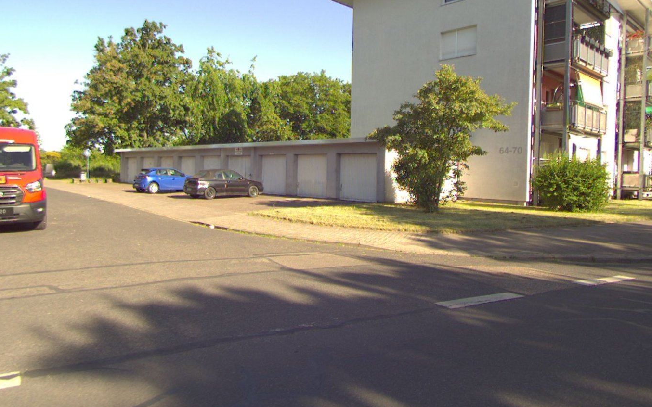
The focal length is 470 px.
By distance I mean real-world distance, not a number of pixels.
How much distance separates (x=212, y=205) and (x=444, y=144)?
27.1 feet

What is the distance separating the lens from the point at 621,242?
11306mm

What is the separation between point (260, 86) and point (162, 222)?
35.3 meters

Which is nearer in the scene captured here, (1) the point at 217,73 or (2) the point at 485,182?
(2) the point at 485,182

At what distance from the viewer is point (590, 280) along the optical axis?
739cm

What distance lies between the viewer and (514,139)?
22.6 m

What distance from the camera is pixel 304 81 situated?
57440mm

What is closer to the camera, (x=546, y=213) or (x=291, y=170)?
(x=546, y=213)

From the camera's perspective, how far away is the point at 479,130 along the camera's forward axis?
931 inches

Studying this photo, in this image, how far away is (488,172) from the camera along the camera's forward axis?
23.5 m

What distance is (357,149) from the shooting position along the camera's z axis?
71.1 ft

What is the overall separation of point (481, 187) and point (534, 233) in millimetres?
12098

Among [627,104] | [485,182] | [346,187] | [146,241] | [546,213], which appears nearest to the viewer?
[146,241]

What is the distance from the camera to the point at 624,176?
106 ft

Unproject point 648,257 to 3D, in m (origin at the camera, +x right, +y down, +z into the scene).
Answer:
(6.50, 1.03, 10.26)

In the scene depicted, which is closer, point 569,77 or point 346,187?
point 346,187

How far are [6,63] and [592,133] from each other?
141 feet

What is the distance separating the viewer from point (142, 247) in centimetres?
838

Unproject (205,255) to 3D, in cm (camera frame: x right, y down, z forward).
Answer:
(-202, 84, 783)

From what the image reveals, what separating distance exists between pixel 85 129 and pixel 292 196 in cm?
3187

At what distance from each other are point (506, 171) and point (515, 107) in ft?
9.42

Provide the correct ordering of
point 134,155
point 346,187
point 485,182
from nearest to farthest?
1. point 346,187
2. point 485,182
3. point 134,155

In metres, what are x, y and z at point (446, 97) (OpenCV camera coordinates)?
(3.63, -3.13, 14.66)
